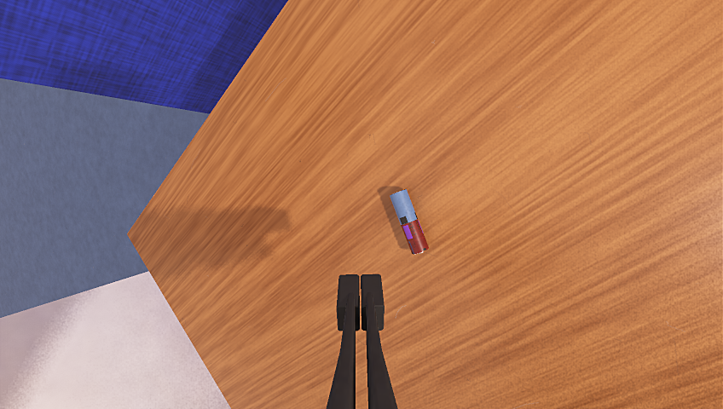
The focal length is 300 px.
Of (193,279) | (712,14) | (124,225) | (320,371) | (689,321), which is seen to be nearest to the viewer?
(712,14)

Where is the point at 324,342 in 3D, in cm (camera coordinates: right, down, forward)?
(-3.6, 13.5, 29.6)

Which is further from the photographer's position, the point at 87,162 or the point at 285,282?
the point at 87,162

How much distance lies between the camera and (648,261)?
188 millimetres

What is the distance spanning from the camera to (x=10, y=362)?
1.268ft

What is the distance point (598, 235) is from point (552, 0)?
15.3 centimetres

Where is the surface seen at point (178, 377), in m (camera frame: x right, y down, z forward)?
(-0.306, 0.290, 0.505)

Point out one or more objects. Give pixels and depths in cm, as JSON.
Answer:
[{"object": "battery", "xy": [409, 221], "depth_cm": 23.2}]

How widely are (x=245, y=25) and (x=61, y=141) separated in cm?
234.3

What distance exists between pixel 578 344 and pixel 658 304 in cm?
5.3

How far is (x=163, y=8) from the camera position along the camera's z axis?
484 mm

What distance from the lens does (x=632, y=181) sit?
0.186 metres

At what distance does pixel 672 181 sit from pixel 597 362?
12.6cm

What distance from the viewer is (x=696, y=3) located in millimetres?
165

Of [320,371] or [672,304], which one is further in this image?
[320,371]

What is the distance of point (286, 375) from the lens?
1.058 feet

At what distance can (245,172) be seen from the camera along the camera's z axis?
309 millimetres

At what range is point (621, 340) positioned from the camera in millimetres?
198
